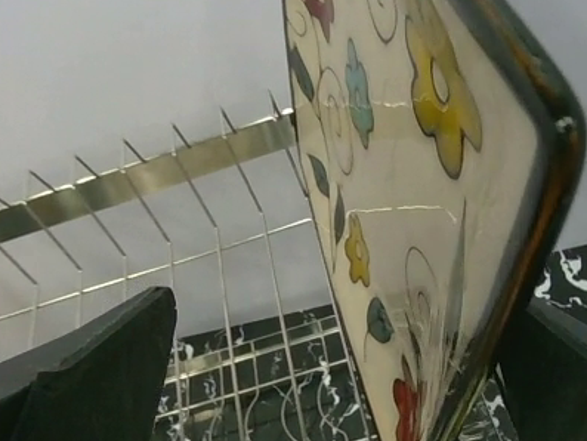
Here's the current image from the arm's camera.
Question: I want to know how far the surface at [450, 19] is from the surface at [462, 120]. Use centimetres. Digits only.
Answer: 2.1

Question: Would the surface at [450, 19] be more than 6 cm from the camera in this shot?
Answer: Yes.

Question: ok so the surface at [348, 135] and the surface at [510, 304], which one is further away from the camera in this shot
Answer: surface at [348, 135]

